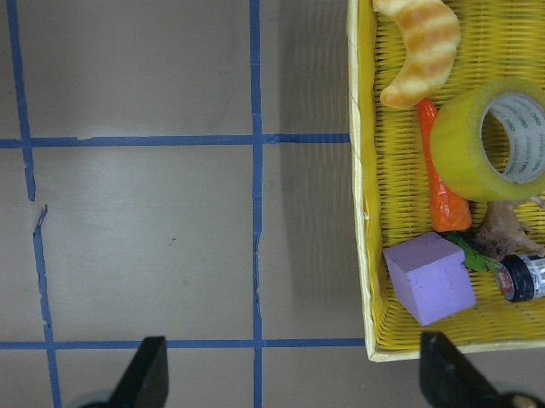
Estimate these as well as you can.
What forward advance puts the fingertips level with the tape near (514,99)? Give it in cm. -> 23.3 cm
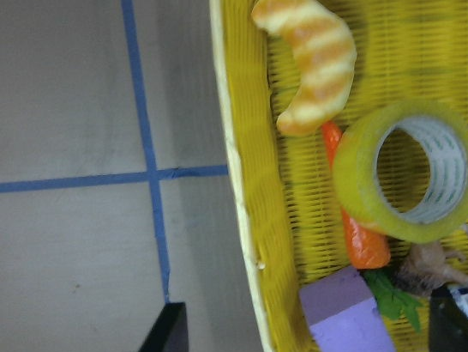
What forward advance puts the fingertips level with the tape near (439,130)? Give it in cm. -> 16.4 cm
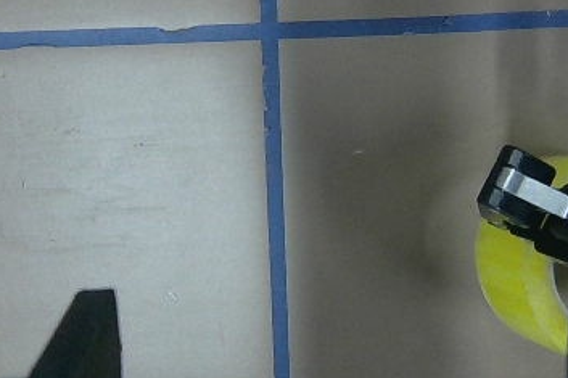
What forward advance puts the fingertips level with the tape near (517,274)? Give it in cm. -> 22.3 cm
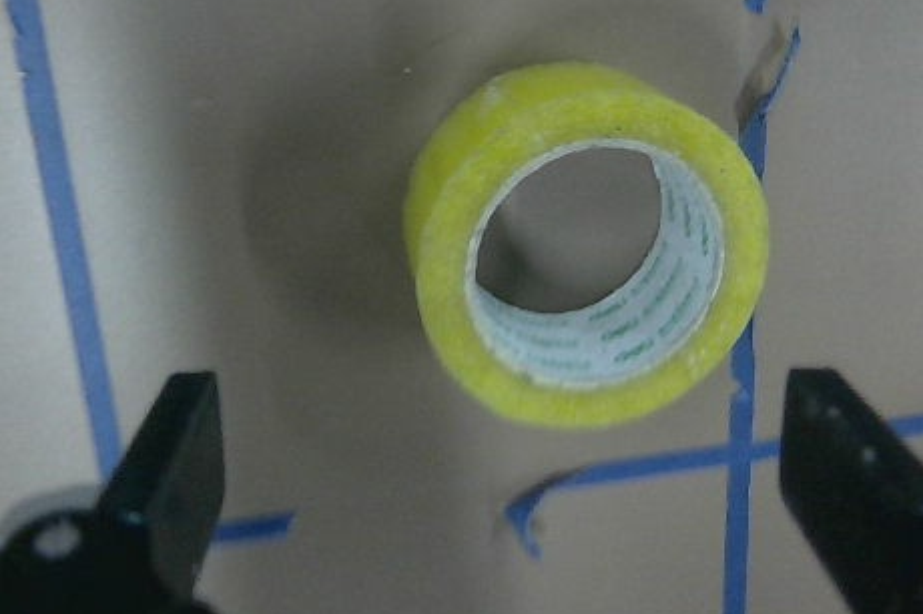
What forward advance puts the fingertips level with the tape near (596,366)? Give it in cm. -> 14.2 cm
